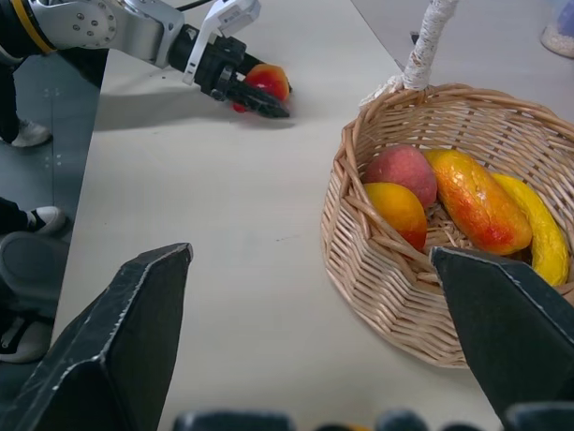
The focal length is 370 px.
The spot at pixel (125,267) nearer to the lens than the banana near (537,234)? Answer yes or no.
yes
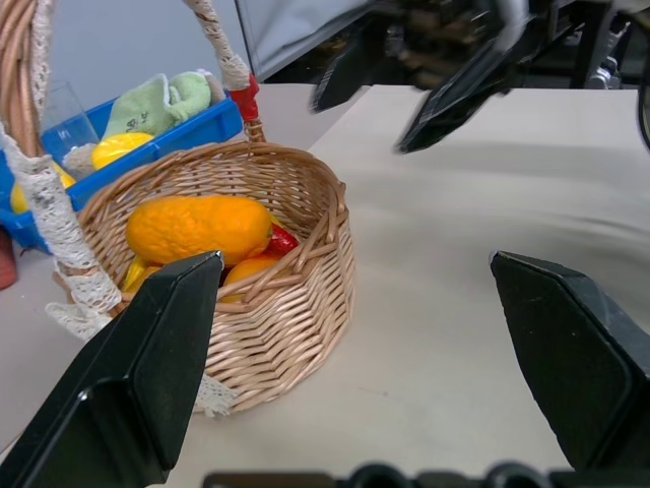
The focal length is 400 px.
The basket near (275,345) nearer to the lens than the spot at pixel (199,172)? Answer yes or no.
yes
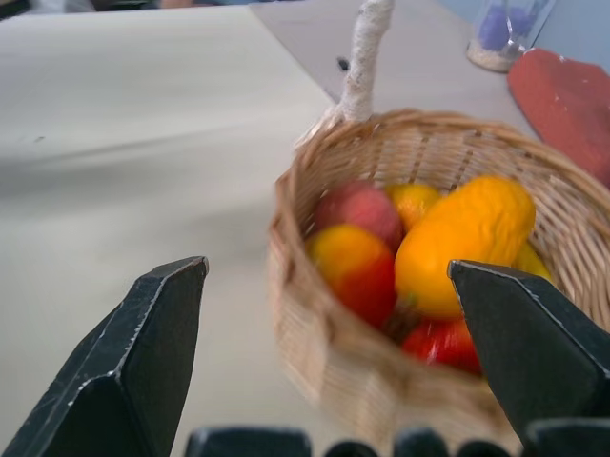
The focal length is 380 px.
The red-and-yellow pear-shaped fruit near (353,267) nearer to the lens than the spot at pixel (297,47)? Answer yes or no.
yes
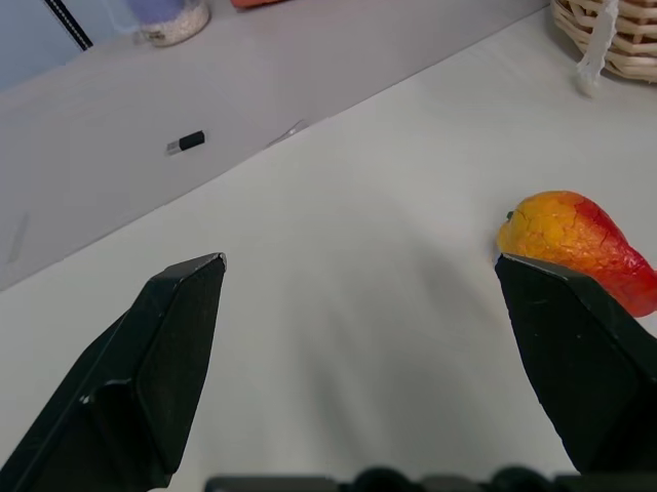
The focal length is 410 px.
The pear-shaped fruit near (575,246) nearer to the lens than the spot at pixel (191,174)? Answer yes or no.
yes
